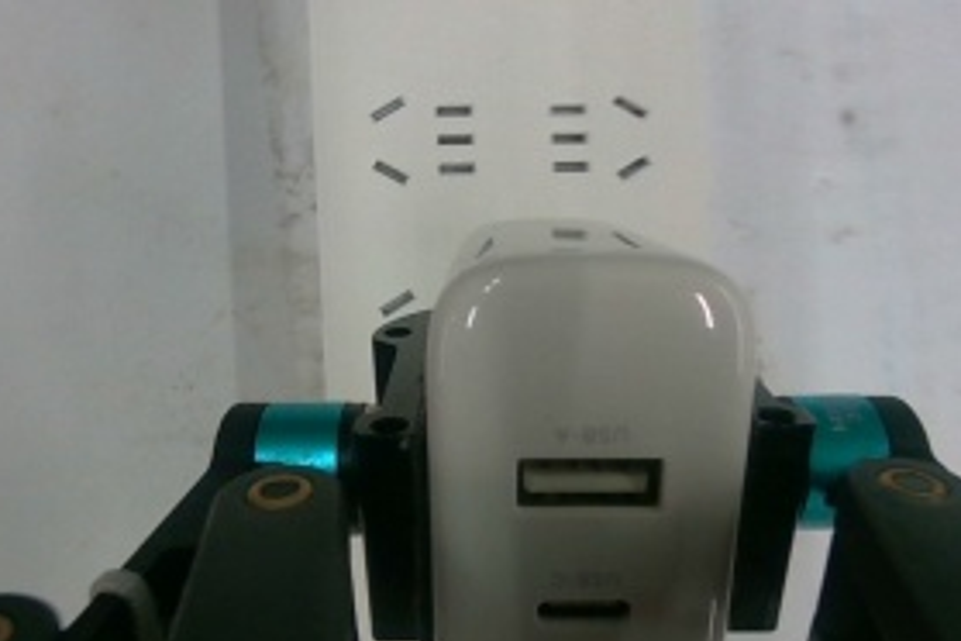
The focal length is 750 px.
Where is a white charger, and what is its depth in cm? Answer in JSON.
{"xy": [590, 501], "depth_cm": 8.4}
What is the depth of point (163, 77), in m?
0.183
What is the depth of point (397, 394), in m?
0.095
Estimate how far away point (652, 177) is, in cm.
16.6
